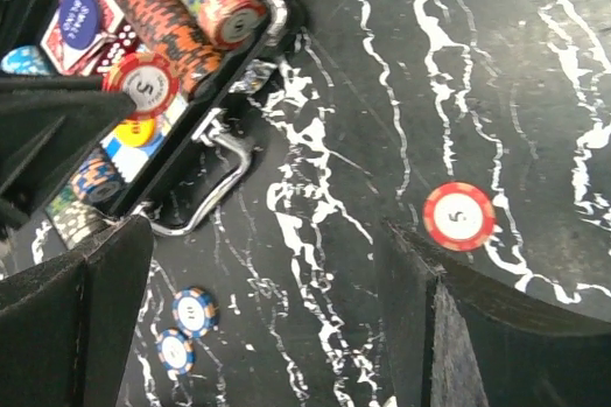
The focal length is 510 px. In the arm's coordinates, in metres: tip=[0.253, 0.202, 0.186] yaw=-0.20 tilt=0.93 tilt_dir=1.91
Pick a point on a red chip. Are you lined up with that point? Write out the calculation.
Red chip: pixel (457, 215)
Where the gripper would land, going straight down: (439, 168)
Gap right in the picture ≈ 0.012 m
Gap up in the picture ≈ -0.027 m
Picture right, in the arm's axes = (cos(yaw), sin(yaw)) = (cos(-0.20), sin(-0.20)) = (0.980, -0.199)
Picture up, in the arm's axes = (-sin(yaw), cos(yaw)) = (0.199, 0.980)
Move = gap right × picture right + gap up × picture up = 0.012 × (0.980, -0.199) + (-0.027) × (0.199, 0.980) = (0.006, -0.029) m
Goal = tip + move = (0.253, 0.202) + (0.006, -0.029) = (0.259, 0.173) m
Distance to move = √(0.006² + (-0.029)²) = 0.030 m
Lined up (within 0.02 m)? 0.030 ≥ 0.02, so no
